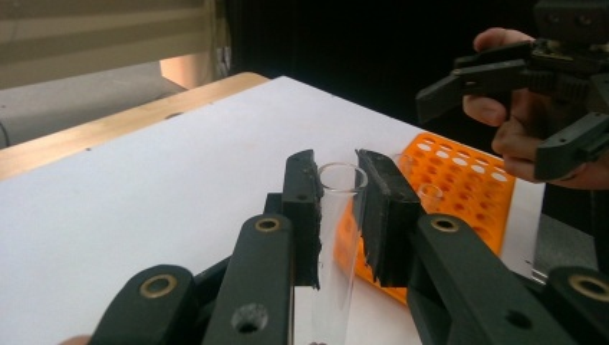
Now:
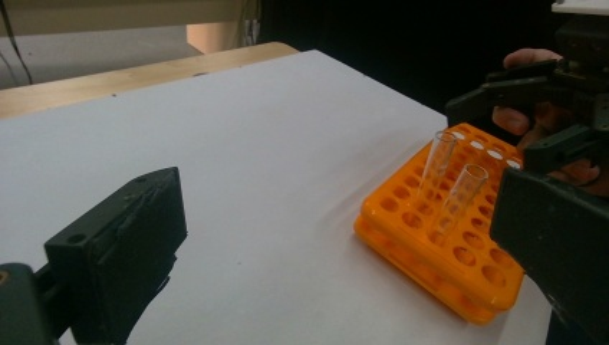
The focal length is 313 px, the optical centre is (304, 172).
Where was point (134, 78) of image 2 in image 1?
[108, 128]
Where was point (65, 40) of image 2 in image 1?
[39, 89]
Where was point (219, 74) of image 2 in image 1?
[191, 113]
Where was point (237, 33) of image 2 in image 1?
[210, 63]
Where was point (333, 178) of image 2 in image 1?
hidden
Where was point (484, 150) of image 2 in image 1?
[450, 158]
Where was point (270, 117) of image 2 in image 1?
[244, 150]
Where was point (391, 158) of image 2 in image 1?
hidden
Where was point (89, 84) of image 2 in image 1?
[63, 139]
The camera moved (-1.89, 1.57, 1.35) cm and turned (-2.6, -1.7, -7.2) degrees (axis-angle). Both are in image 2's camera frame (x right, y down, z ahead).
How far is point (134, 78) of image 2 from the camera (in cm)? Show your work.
Same point in image 1: (108, 128)
Lens distortion: small
With the camera's turn undone = (108, 128) rotated by (2.6, 1.7, 7.2) degrees = (127, 91)
Shift in y = 91 - 78 = 13 px
Pixels from centre = 91 - 172 = -81 px
Depth = (focal length * move down - pixels from centre * move ahead) / shift = (313 * 1.57 - (-81) * 1.35) / 13 = (491.41 - (-109.35)) / 13 = 600.76 / 13 = 46.2 cm
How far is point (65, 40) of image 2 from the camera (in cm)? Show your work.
Same point in image 1: (39, 89)
Lens distortion: small
With the camera's turn undone = (39, 89) rotated by (2.6, 1.7, 7.2) degrees = (64, 44)
Shift in y = 44 - 40 = 4 px, too small to triangulate
Depth: about 191.6 cm
